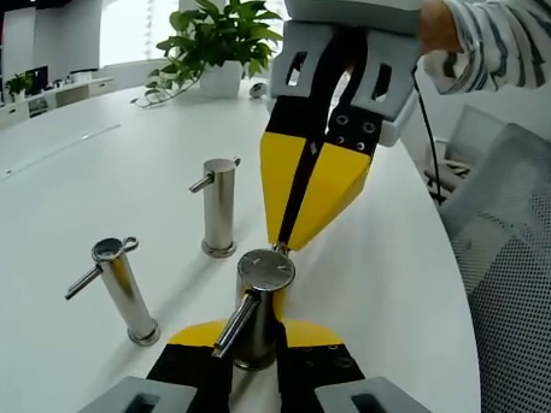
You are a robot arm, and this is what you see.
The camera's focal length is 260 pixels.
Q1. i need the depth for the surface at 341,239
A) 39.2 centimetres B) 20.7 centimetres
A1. B) 20.7 centimetres

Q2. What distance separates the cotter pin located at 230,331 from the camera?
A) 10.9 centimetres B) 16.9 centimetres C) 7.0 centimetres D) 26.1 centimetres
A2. C) 7.0 centimetres

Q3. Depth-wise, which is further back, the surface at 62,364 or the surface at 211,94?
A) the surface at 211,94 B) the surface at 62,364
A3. A) the surface at 211,94

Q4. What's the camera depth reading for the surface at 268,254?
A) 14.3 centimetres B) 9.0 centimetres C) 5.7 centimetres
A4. B) 9.0 centimetres

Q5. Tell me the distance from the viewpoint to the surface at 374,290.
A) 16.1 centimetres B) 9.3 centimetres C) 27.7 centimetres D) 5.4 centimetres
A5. A) 16.1 centimetres

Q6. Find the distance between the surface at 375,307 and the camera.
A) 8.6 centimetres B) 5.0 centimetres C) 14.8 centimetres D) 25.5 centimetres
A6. C) 14.8 centimetres

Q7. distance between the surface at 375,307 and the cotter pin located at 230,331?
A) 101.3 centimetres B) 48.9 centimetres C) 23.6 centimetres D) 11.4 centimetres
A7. D) 11.4 centimetres

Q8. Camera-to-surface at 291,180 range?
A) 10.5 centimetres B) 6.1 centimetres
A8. A) 10.5 centimetres

